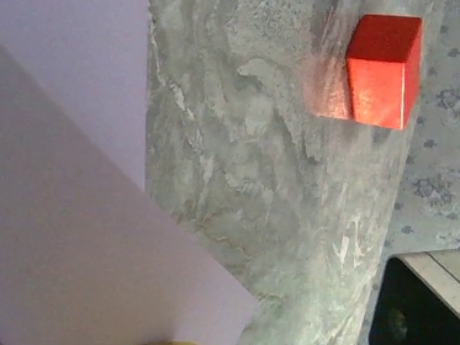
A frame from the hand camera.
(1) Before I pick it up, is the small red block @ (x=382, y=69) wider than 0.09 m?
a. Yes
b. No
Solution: b.
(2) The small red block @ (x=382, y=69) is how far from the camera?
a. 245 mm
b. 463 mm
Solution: a.
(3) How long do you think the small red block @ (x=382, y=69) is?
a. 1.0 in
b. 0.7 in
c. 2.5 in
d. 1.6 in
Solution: c.
